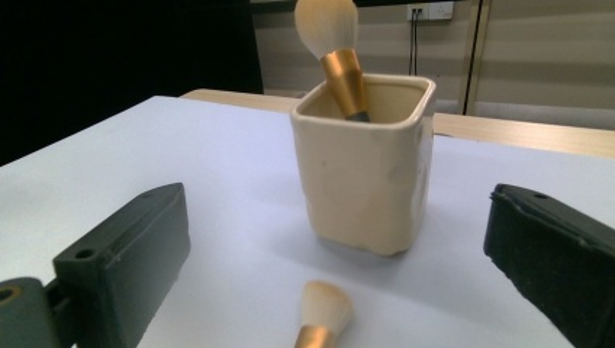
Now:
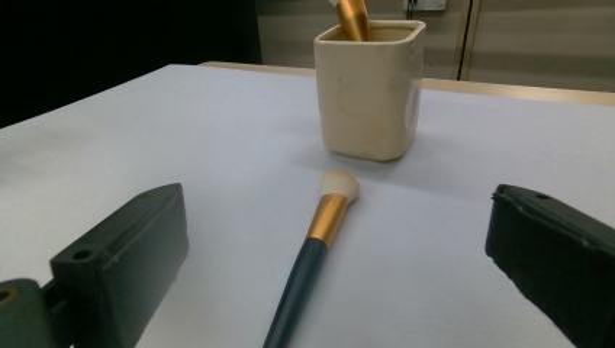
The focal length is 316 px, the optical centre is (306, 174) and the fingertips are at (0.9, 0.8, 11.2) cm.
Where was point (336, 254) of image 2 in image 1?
out of view
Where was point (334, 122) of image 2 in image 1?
[321, 209]
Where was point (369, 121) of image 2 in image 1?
[364, 214]
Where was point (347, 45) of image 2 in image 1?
[333, 126]
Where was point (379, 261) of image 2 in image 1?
out of view
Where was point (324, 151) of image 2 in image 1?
[312, 235]
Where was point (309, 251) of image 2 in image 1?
out of view
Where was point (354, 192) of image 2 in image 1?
[345, 319]
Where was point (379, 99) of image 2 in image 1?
[376, 191]
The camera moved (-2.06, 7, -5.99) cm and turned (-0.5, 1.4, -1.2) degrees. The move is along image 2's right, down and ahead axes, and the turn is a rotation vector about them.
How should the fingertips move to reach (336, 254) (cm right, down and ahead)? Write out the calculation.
Match in image 1: out of view, so can't triangulate
Estimated depth ~ 21.3 cm
Right of the camera = (x - centre x) * depth / focal length = (336 - 306) * 21.3 / 316 = 2.0 cm
Down from the camera = (y - centre y) * depth / focal length = (254 - 174) * 21.3 / 316 = 5.4 cm
Offset = (right, down, depth) - fingertips = (2.0, 5.4, 21.3) - (0.9, 0.8, 11.2) = (1.1, 4.6, 10.1) cm
Between the fingers? no
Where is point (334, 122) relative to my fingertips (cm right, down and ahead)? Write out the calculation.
Match in image 1: (321, 209)
Lens distortion: small
With the camera's turn undone = (321, 209) rotated by (0.5, -1.4, 1.2) degrees = (313, 206)
Shift in y = 206 - 122 = 84 px
Pixels from centre = 206 - 174 = 32 px
Depth = (focal length * move down - pixels from centre * move ahead) / shift = (316 * 7 - 32 * (-5.99)) / 84 = (2212 - (-191.68)) / 84 = 2403.68 / 84 = 28.6 cm
Right of the camera = (x - centre x) * depth / focal length = (334 - 306) * 28.6 / 316 = 2.5 cm
Down from the camera = (y - centre y) * depth / focal length = (122 - 174) * 28.6 / 316 = -4.7 cm
Offset = (right, down, depth) - fingertips = (2.5, -4.7, 28.6) - (0.9, 0.8, 11.2) = (1.6, -5.5, 17.4) cm
Between the fingers? no
